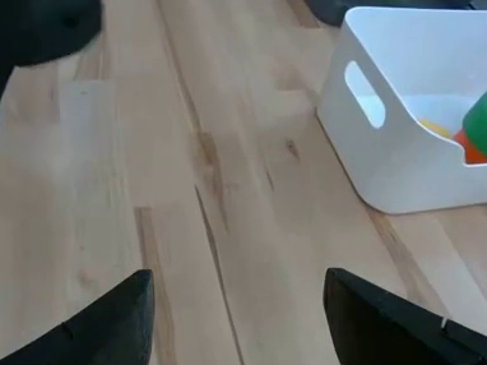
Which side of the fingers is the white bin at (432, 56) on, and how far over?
right by 18.1 cm
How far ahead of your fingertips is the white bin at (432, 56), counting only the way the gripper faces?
28.7 cm
